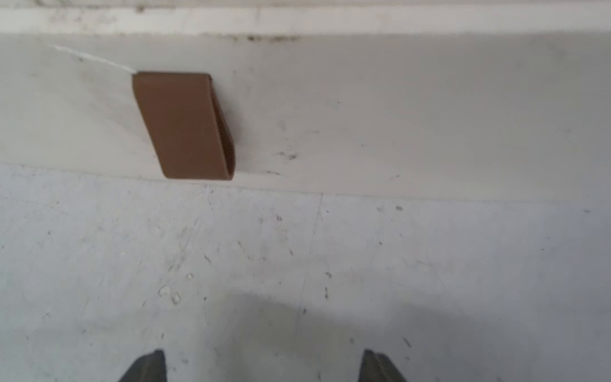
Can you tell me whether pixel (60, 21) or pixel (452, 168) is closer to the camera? Pixel (60, 21) is closest.
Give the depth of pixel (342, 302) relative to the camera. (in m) 0.129 m from the camera.
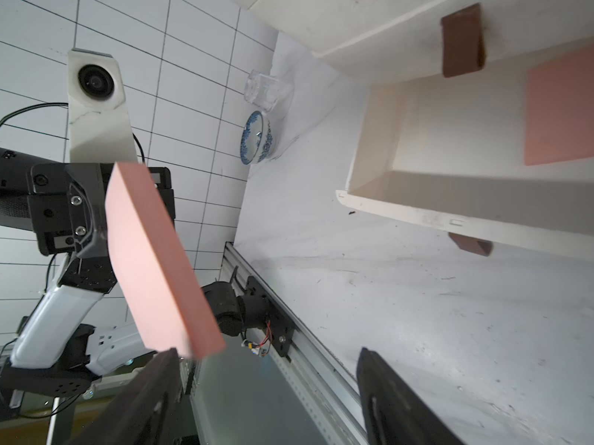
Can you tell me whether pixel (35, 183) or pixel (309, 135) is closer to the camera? Pixel (35, 183) is closest.
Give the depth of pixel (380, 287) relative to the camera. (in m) 0.340 m from the camera.
